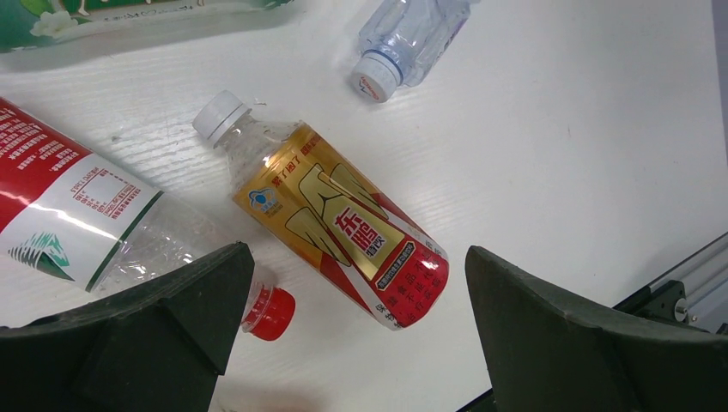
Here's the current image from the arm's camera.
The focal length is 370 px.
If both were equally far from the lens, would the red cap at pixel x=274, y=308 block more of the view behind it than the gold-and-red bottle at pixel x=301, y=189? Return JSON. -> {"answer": "no"}
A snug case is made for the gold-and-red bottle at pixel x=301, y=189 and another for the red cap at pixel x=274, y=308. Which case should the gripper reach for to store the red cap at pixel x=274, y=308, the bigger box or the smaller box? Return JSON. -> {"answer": "the smaller box"}
